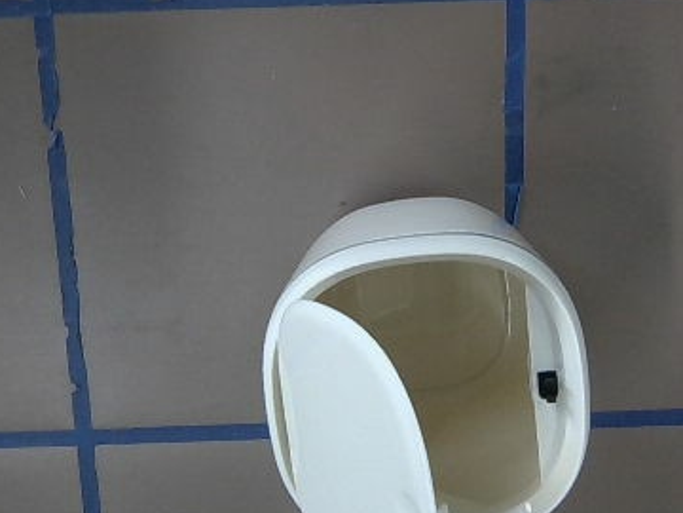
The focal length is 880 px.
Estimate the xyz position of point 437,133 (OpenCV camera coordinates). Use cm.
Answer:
(5.1, -6.5, 46.4)

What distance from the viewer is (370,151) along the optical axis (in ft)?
1.53

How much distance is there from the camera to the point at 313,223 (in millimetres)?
478

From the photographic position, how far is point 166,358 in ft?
1.64

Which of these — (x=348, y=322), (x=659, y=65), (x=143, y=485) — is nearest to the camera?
(x=348, y=322)

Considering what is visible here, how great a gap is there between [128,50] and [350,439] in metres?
0.24

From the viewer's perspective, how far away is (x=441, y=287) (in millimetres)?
466

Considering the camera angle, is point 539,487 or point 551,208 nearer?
point 539,487

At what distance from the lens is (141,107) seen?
1.540 ft

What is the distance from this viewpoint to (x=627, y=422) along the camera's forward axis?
0.49m

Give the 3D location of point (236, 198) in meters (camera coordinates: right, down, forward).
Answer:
(-0.056, -0.031, 0.478)

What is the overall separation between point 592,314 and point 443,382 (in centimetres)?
9.2

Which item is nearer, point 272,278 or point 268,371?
point 268,371

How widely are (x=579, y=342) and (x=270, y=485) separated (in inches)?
9.26

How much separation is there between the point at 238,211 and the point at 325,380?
0.16 metres

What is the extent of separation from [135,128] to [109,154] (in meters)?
0.02

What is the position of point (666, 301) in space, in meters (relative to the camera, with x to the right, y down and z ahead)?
(0.179, 0.025, 0.477)

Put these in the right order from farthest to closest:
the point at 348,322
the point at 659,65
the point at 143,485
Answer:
the point at 143,485
the point at 659,65
the point at 348,322

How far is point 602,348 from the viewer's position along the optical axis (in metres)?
0.48

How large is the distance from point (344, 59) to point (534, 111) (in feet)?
0.34

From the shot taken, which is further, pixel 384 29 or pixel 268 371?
pixel 384 29

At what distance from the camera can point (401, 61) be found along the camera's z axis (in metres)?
0.46

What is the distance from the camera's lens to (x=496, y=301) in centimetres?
46.3
